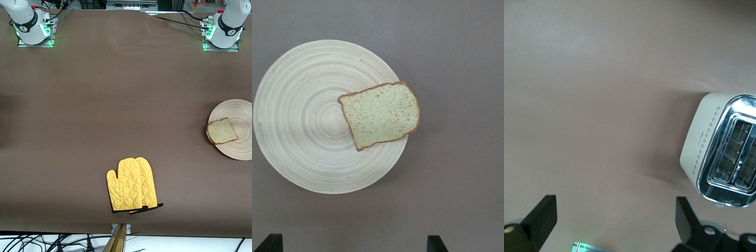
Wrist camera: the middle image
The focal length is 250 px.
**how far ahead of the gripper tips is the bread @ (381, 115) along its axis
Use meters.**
Close to 0.314 meters.

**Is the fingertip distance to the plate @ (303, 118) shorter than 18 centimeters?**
nope

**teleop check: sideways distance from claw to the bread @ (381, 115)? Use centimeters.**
2.9 centimeters right, more or less.

